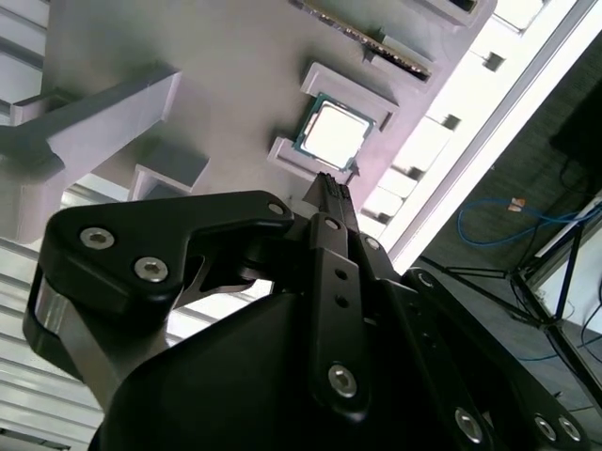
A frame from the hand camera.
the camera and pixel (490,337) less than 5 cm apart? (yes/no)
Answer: no
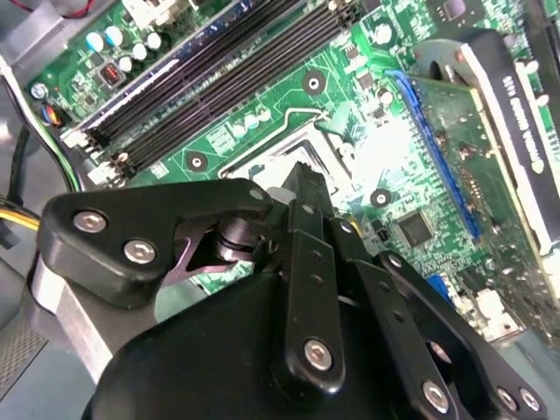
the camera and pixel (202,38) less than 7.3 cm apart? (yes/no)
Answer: no
